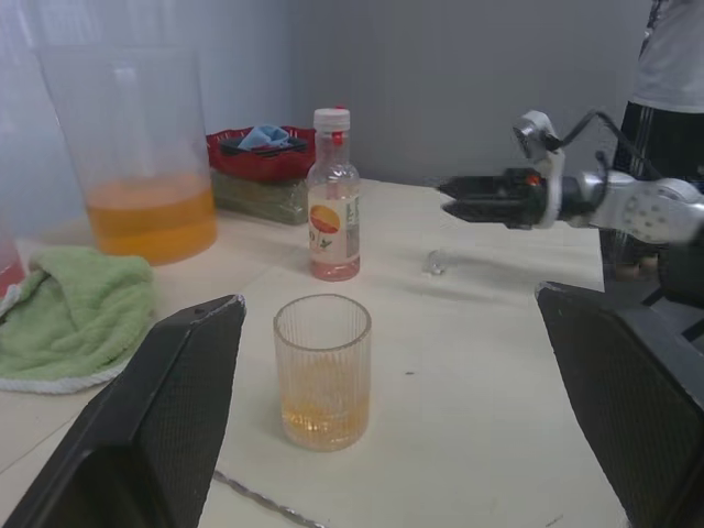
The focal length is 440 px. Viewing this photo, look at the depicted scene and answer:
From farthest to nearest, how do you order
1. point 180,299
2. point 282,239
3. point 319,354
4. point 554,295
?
point 282,239
point 180,299
point 319,354
point 554,295

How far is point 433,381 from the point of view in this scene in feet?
1.267

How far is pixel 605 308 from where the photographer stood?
0.249ft

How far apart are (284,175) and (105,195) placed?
24.5cm

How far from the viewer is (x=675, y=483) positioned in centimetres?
6.1

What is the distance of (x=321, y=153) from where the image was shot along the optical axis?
0.493 m

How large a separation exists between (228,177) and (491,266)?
43.4 cm

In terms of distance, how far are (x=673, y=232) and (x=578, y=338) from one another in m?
0.420

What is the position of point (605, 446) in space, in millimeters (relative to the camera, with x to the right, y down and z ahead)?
(45, 33, 76)

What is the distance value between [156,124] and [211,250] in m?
0.193

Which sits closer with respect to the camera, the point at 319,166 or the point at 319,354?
the point at 319,354

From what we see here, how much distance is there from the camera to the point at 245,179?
690 mm

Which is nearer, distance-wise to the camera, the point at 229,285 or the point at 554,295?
the point at 554,295

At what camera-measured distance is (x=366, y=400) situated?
0.322 meters

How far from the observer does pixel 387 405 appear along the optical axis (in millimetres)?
362

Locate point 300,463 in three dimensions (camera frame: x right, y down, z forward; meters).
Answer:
(-0.036, 0.146, 0.312)

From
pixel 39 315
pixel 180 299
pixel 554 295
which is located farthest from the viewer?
pixel 180 299

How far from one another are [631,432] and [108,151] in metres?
0.561

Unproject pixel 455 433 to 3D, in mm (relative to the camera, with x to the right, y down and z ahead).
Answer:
(81, 133, 333)

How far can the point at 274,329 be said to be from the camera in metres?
0.297

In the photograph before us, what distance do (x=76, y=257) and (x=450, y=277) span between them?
0.421m

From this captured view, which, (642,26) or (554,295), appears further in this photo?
(642,26)

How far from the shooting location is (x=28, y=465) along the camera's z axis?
311 millimetres
